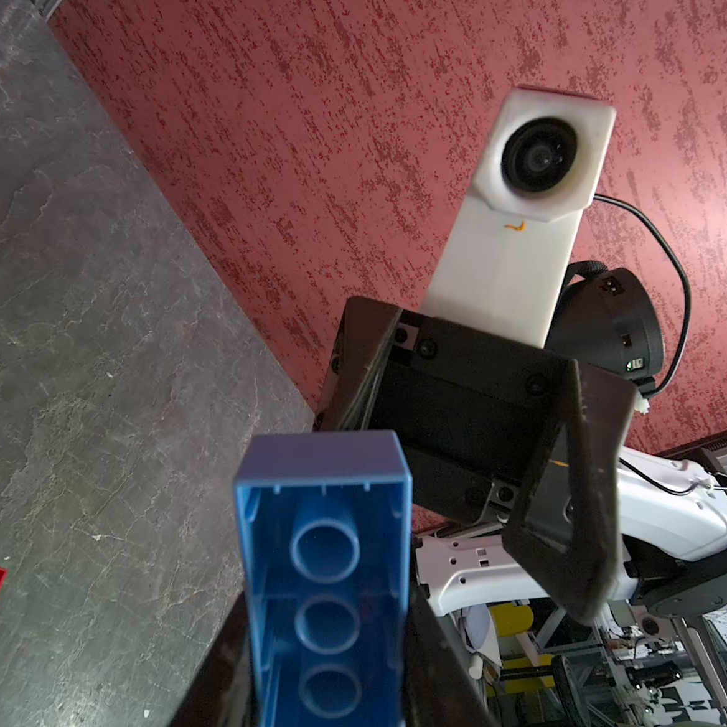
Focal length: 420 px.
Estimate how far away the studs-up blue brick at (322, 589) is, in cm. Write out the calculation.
Physical size ≈ 3.1 cm
Opposite edges: (246, 589), (408, 589)
Size in pixels = 408 - 246 = 162 px
Distance from the camera = focal length × physical size / size in pixels = 420 × 3.1 / 162 = 8.0 cm
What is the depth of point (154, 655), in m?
0.332
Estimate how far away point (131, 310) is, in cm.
45.3
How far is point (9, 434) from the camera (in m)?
0.306
